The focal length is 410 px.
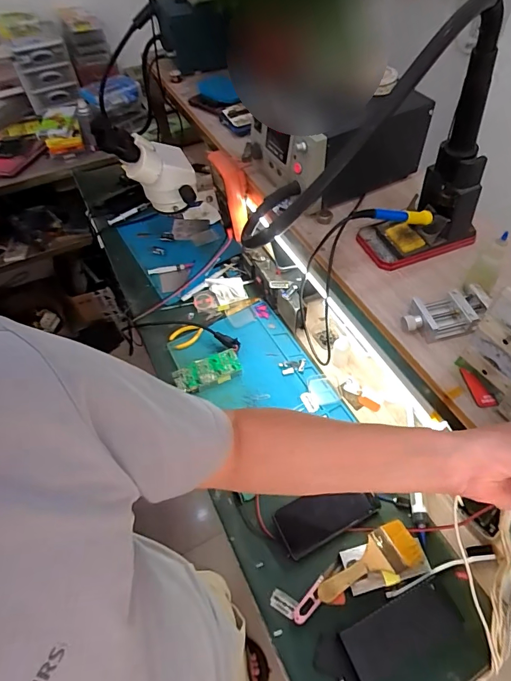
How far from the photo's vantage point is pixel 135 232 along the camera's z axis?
1.127 meters

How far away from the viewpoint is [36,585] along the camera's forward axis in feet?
0.688

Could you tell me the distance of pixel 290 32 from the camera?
853 mm

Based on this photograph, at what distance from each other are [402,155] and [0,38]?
1293 millimetres

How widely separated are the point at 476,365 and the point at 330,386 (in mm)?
383

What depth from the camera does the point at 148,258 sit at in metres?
1.054

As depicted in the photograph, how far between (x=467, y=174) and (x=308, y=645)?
680mm

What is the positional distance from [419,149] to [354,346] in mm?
401

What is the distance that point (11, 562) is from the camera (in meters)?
0.204

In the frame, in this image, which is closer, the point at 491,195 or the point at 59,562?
the point at 59,562

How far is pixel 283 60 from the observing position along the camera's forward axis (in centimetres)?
95.8

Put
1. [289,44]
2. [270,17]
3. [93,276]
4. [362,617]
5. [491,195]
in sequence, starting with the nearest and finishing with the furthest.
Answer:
[362,617] → [270,17] → [289,44] → [491,195] → [93,276]

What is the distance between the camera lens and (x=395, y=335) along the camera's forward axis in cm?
53.1

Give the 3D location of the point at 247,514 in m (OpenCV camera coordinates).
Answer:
(-0.011, 0.284, 0.696)

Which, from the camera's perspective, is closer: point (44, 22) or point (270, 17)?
point (270, 17)

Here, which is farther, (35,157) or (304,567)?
(35,157)

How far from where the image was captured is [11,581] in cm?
20.2

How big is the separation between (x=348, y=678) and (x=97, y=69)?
1.707 meters

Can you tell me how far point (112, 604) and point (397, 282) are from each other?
509 millimetres

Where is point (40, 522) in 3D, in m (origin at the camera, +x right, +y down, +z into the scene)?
(-0.106, 0.090, 0.216)

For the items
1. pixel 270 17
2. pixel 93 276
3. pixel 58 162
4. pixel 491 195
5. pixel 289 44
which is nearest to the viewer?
pixel 270 17

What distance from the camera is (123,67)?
55.60 inches

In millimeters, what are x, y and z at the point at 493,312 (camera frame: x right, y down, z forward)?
(243, -29, 407)
